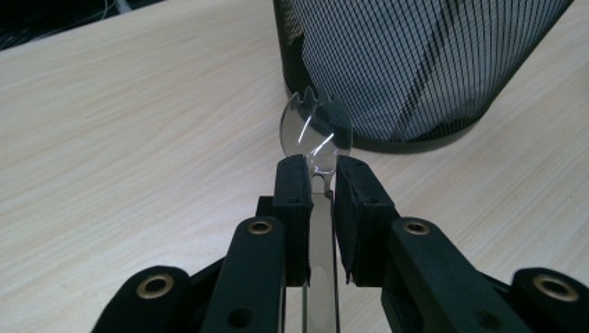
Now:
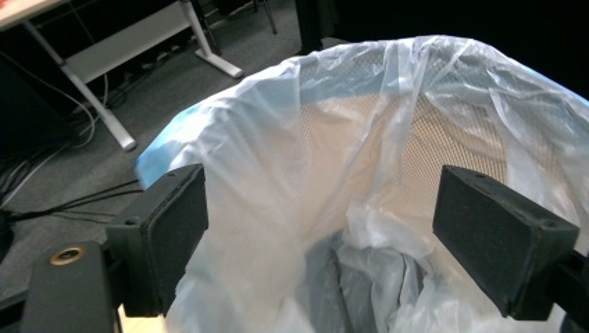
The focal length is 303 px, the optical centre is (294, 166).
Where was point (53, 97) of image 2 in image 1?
out of view
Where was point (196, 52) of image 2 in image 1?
out of view
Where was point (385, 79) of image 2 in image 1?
out of view
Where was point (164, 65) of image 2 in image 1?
out of view
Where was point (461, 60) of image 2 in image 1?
out of view
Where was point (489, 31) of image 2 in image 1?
out of view
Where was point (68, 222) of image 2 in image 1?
hidden
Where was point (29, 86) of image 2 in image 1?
out of view
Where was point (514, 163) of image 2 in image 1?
out of view
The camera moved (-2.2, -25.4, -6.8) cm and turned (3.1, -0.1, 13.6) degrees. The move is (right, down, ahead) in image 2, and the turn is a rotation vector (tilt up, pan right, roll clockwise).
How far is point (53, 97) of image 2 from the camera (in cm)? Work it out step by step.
Same point in image 1: out of view, so can't triangulate
Depth by eye ≈ 165.5 cm
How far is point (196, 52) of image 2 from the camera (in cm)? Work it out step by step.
Same point in image 1: out of view, so can't triangulate
Depth by eye ≈ 211.3 cm
